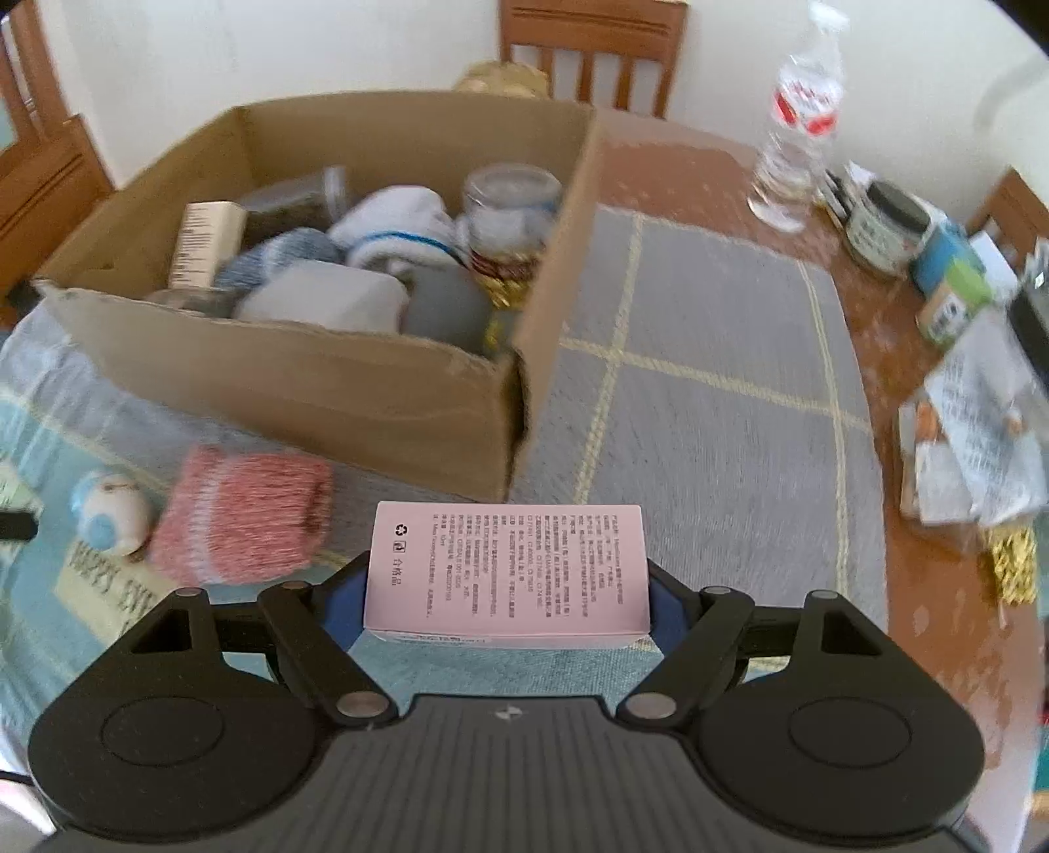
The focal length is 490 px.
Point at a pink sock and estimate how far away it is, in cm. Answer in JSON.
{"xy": [243, 519], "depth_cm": 17.7}
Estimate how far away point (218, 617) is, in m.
0.077
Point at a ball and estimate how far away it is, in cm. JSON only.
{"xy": [112, 516], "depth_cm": 17.2}
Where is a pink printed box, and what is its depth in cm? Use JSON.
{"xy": [509, 571], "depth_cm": 11.3}
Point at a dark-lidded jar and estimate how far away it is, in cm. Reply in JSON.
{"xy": [886, 227], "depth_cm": 29.7}
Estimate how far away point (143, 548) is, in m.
0.202
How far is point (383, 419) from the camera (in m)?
0.163
